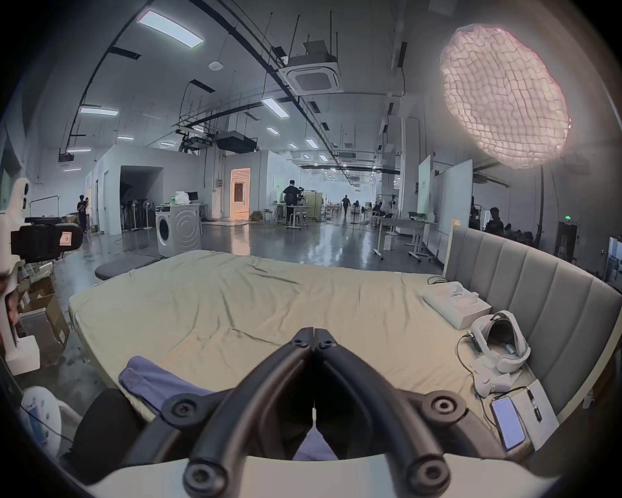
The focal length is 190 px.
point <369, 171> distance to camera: 6.76m.
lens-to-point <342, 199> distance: 7.08m.
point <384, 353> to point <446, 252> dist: 3.19m.
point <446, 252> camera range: 2.78m.
